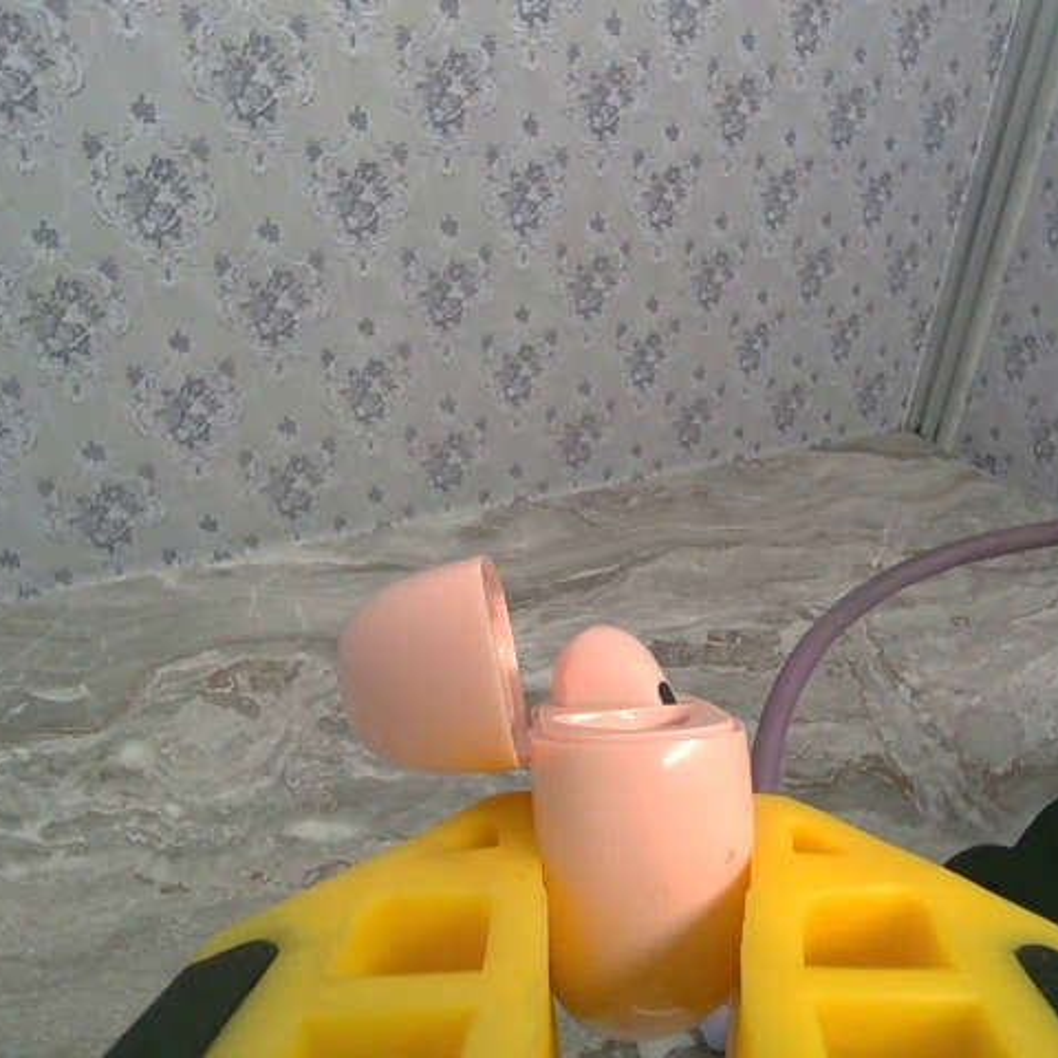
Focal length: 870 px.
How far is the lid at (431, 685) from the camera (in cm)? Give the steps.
True size: about 1.8 cm
Opposite edges: (412, 577), (446, 770)
Apparent size = sqrt((446 - 412)^2 + (770 - 577)^2) = 196 px
Depth = focal length * true size / apparent size = 870 * 1.8 / 196 = 8.0 cm
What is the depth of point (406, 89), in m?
0.531
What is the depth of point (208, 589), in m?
0.552
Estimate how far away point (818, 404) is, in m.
0.863
